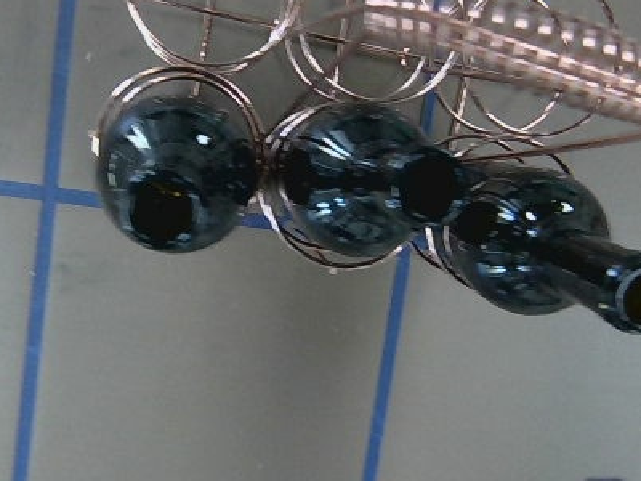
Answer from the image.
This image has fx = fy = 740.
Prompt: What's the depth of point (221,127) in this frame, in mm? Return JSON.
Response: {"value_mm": 317}

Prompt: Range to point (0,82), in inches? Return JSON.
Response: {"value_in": 18.1}

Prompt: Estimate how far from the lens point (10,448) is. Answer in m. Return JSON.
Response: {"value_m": 0.495}

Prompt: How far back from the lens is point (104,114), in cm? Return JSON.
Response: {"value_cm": 47.0}

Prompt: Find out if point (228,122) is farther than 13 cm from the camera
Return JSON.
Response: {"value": true}

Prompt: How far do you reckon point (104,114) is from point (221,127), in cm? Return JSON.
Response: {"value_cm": 18.3}

